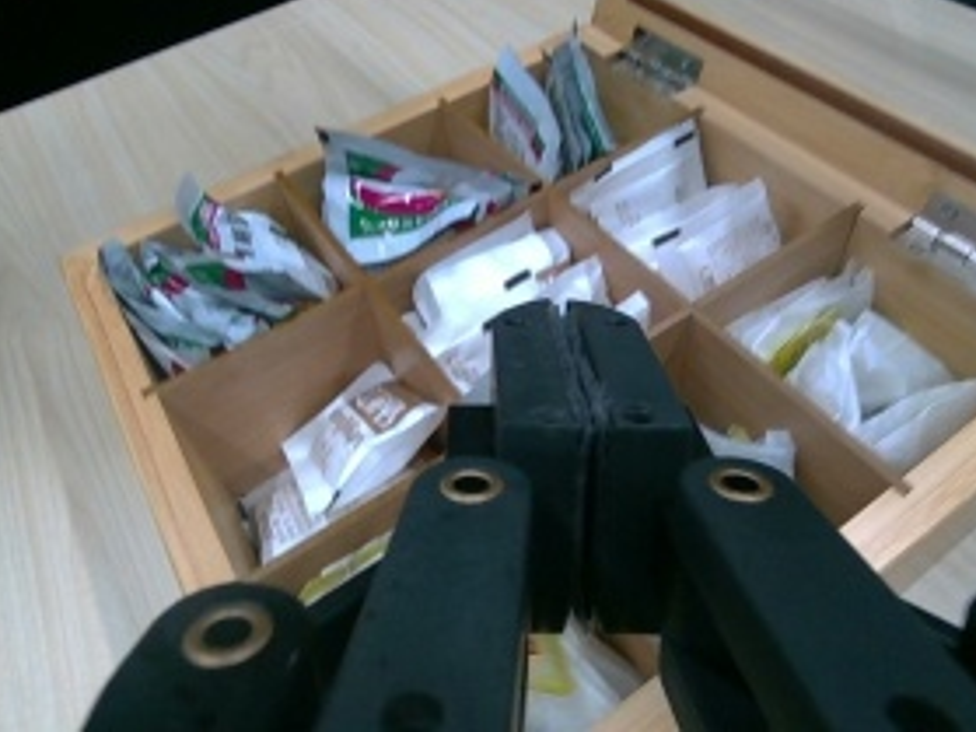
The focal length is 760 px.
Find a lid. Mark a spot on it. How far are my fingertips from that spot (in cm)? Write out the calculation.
Where the fingertips would meet: pixel (552, 355), depth ≈ 11.2 cm
Lid: pixel (949, 106), depth ≈ 22.7 cm
Ahead = object depth - fingertip depth = 22.7 - 11.2 = 11.5 cm
Right of the fingertips ≈ 12.9 cm
Down from the fingertips ≈ -6.8 cm
Distance = √(ahead² + right² + down²) = √(11.5² + 12.9² + (-6.8)²) = 18.6 cm
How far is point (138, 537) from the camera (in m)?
0.267
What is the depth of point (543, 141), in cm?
26.2
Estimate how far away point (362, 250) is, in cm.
27.0
